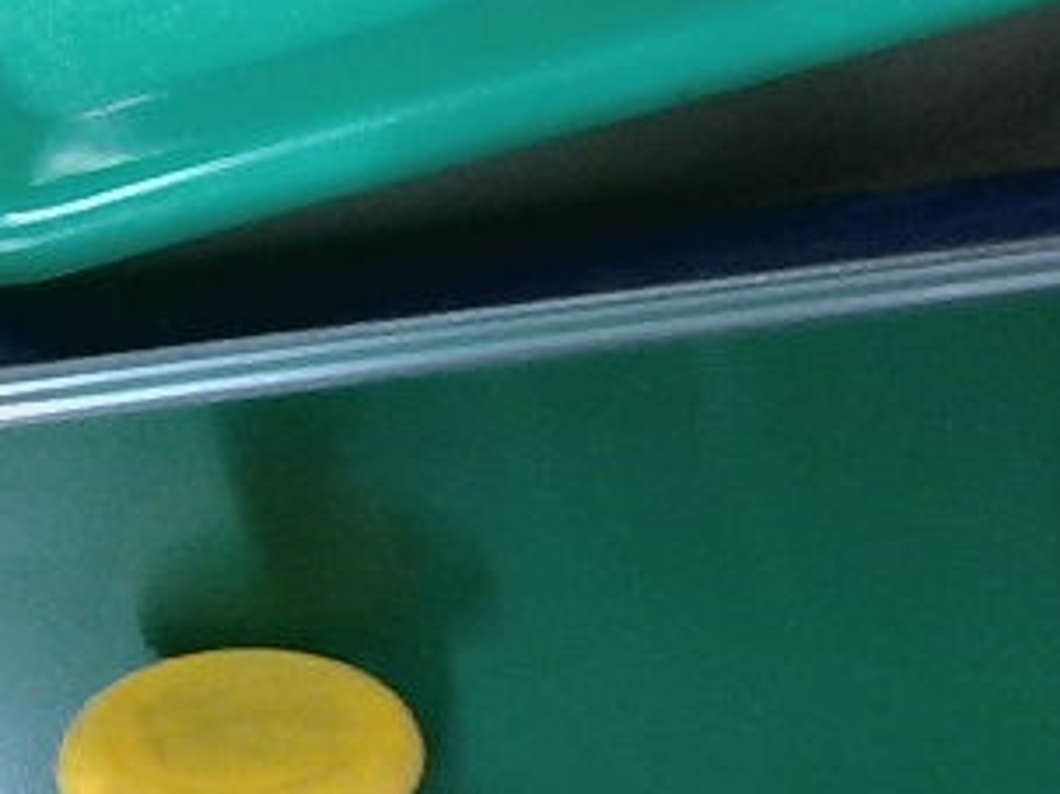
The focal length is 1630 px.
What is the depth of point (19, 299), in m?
0.25
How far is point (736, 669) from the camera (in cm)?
18.9
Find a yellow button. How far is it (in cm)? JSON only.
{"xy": [236, 760], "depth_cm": 17.2}
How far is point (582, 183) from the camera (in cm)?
24.4
